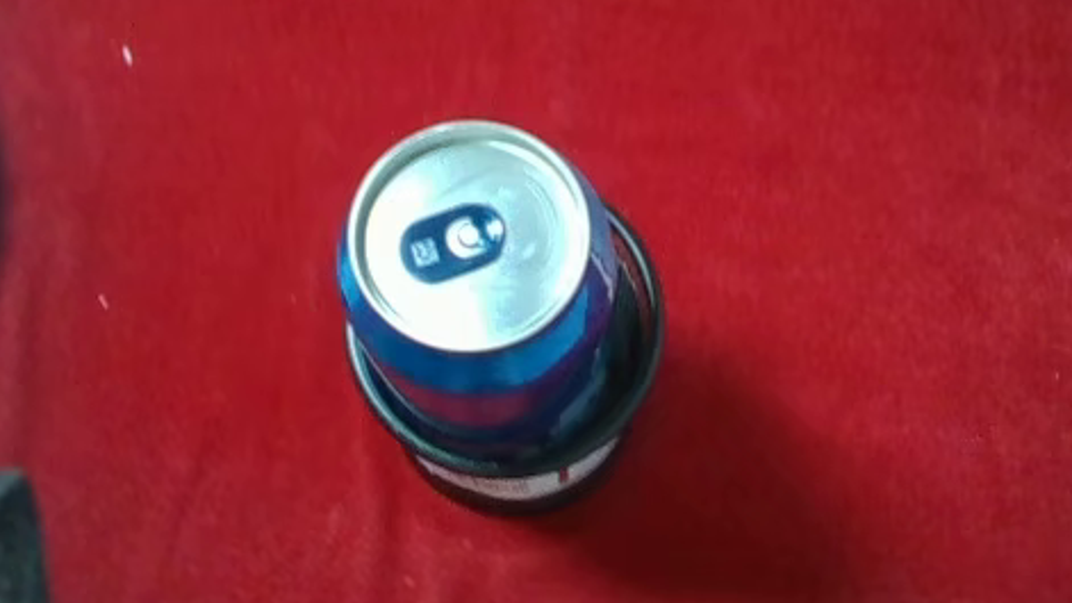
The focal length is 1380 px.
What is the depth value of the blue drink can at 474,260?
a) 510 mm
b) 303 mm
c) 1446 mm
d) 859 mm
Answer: b
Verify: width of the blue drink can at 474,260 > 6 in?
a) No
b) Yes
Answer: a
